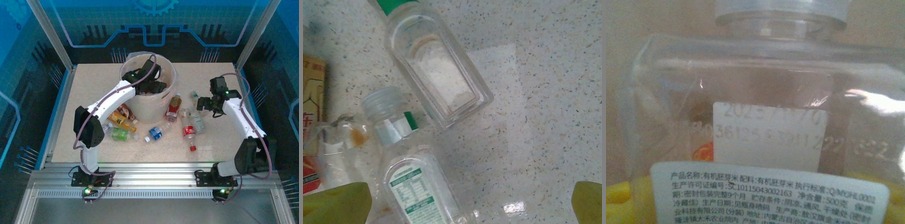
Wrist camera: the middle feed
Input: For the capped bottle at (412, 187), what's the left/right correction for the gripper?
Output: 4.8 centimeters to the left, roughly.
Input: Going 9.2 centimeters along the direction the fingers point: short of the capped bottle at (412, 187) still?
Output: No.
